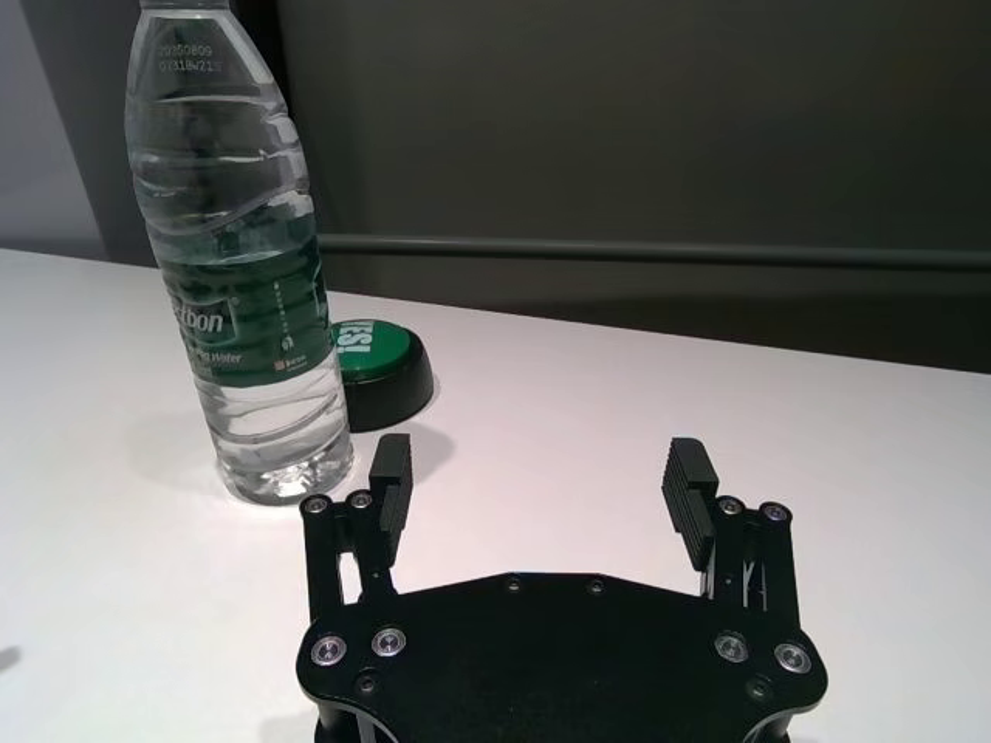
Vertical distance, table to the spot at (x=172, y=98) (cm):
17.2
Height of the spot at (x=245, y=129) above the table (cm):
16.1
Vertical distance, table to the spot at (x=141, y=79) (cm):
17.7
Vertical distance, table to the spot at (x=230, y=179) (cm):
14.6
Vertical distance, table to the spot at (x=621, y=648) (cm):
10.4
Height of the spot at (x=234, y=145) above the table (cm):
15.7
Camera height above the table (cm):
19.4
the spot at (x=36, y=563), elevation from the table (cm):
0.0
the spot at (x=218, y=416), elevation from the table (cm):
4.9
